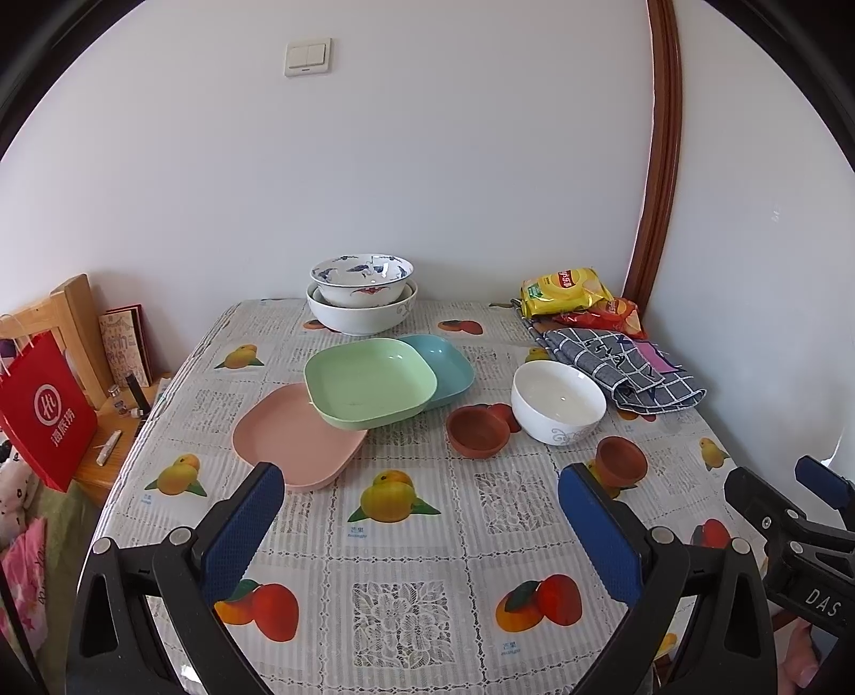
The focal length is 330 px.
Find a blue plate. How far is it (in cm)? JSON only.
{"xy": [455, 375], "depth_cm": 46.3}
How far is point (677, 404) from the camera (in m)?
0.43
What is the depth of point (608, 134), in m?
0.51
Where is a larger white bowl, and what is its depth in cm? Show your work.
Pixel: (375, 319)
Opposite edges: (311, 310), (412, 307)
Apparent size = sqrt((412 - 311)^2 + (310 - 307)^2) = 101 px
True size ≈ 16.7 cm
Depth = focal length * true size / apparent size = 330 * 16.7 / 101 = 54.6 cm
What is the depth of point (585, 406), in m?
0.39
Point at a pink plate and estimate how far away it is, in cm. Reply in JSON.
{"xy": [283, 430], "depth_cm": 35.9}
